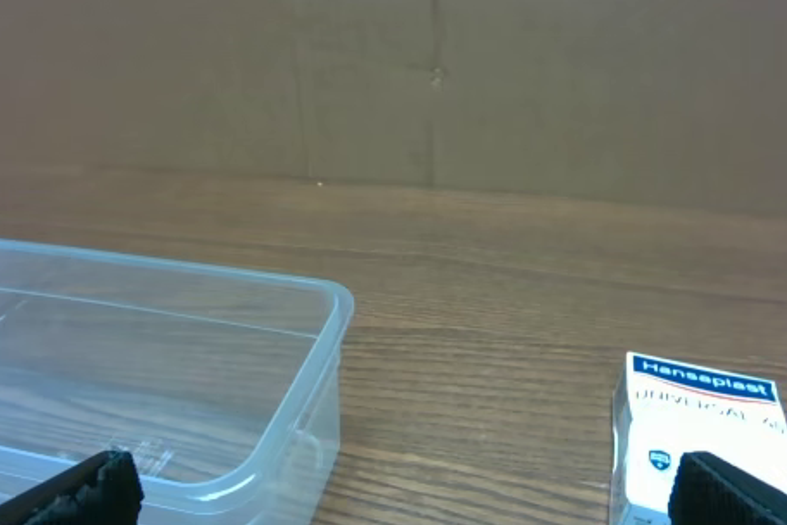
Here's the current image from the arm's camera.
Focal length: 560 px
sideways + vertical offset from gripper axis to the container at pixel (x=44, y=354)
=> You'd move 231 millimeters to the left and 124 millimeters down.
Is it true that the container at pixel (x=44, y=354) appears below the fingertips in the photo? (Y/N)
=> N.
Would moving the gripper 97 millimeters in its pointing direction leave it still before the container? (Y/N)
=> Y
